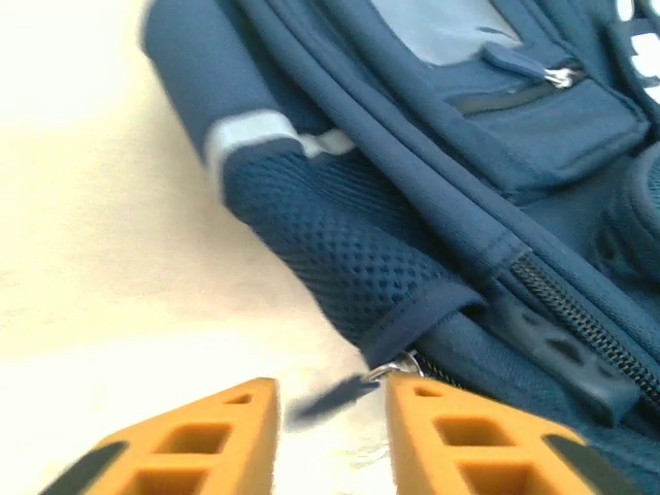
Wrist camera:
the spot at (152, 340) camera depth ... 17 cm
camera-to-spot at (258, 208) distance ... 12 cm
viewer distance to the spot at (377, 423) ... 20 cm
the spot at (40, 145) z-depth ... 18 cm
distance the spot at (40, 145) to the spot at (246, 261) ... 10 cm
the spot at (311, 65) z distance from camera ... 15 cm
